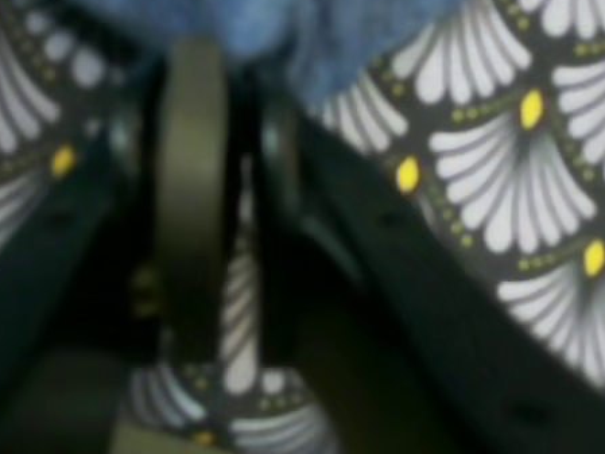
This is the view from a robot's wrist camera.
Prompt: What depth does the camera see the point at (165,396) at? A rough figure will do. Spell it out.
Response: one hundred twenty-eight millimetres

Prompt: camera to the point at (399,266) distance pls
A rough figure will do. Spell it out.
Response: seventy-seven millimetres

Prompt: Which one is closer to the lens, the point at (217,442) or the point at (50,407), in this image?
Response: the point at (50,407)

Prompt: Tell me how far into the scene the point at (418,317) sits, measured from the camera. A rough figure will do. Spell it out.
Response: seventy millimetres

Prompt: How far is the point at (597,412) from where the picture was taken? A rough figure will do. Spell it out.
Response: sixty-two millimetres

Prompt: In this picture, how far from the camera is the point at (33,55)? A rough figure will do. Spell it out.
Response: one hundred sixteen millimetres

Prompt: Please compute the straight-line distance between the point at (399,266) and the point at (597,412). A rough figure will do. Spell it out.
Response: twenty-three millimetres

